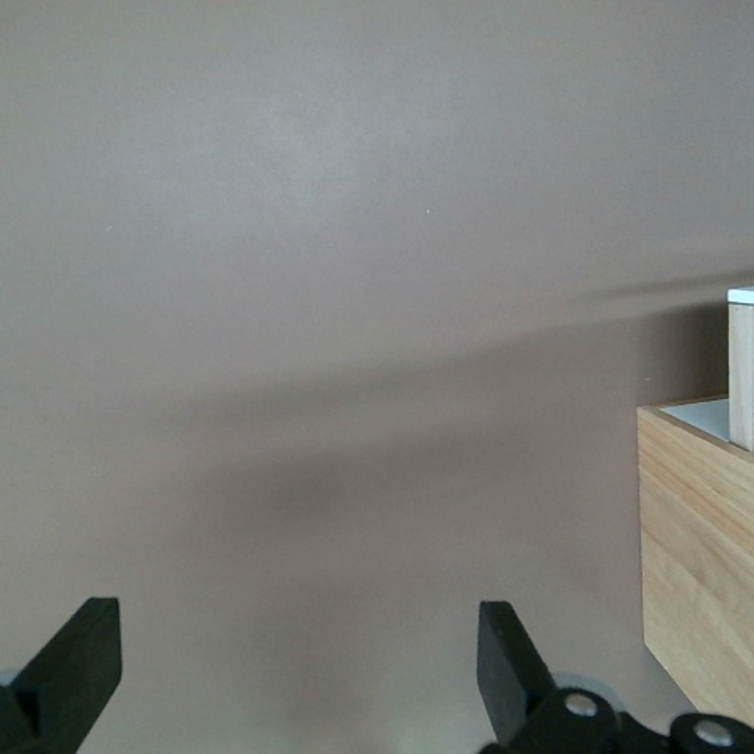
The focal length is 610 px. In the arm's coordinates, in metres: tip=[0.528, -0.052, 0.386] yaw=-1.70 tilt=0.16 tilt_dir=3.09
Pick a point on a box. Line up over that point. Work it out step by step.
Box: pixel (735, 566)
Going straight down, the gripper lands at: (322, 347)
Gap right in the picture ≈ 0.300 m
Gap up in the picture ≈ -0.139 m
Picture right, in the arm's axes = (cos(yaw), sin(yaw)) = (cos(-1.70), sin(-1.70)) = (-0.129, -0.992)
Picture up, in the arm's axes = (-sin(yaw), cos(yaw)) = (0.992, -0.129)
Move = gap right × picture right + gap up × picture up = 0.300 × (-0.129, -0.992) + (-0.139) × (0.992, -0.129) = (-0.177, -0.280) m
Goal = tip + move = (0.528, -0.052) + (-0.177, -0.280) = (0.351, -0.332) m
Length of the move = √((-0.177)² + (-0.280)²) = 0.331 m
Lined up already (within 0.02 m)? 0.331 ≥ 0.02, so no
